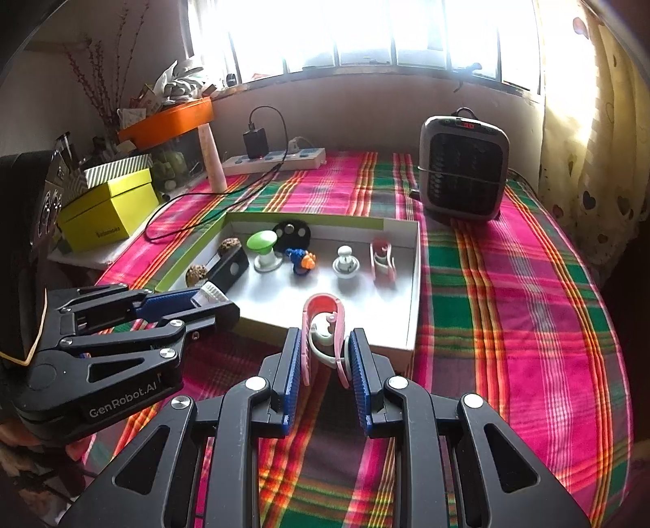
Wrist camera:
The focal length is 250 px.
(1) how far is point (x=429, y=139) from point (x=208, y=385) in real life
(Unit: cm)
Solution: roughly 34.4 centimetres
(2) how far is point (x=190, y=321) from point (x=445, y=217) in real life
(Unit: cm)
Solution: roughly 31.3 centimetres
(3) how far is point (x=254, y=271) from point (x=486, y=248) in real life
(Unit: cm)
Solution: roughly 27.0 centimetres
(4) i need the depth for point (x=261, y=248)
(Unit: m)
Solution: Maybe 0.242 metres.
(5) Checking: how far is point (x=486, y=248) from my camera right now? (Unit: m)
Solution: Roughly 0.251 metres from the viewpoint.
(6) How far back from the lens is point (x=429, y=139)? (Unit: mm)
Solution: Approximately 250 millimetres.
